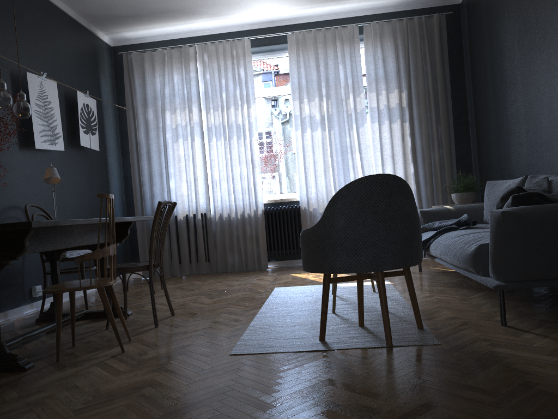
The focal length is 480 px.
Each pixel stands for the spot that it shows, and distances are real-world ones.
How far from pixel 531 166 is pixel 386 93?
6.68ft

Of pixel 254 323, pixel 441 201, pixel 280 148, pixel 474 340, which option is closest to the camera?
pixel 474 340

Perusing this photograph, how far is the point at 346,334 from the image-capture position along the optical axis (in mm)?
2546

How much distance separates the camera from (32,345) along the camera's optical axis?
114 inches

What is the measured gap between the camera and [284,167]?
615 cm

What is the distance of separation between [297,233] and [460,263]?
9.76 ft

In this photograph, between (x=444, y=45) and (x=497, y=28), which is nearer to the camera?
(x=497, y=28)

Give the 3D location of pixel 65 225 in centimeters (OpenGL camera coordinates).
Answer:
(-108, -4, -244)

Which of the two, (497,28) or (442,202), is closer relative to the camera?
(497,28)

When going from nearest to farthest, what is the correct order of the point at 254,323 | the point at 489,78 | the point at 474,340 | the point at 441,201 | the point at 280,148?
the point at 474,340
the point at 254,323
the point at 489,78
the point at 441,201
the point at 280,148

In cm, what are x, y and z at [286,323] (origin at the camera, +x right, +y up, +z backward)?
(4, -64, -291)

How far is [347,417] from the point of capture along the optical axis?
155 centimetres

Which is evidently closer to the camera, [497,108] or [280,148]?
[497,108]

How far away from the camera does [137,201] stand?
5.95 meters

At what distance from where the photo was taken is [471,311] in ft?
9.27

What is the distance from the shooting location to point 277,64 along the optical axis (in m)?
6.14

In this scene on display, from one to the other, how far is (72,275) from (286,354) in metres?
3.26

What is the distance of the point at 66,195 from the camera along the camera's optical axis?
4802 millimetres

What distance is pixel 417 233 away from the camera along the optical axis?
2391 mm

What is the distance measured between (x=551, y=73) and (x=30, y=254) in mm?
4426

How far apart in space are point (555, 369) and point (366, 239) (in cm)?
90

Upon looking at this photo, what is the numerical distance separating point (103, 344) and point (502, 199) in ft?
8.10

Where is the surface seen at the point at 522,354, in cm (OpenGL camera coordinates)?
(101, -57, -201)
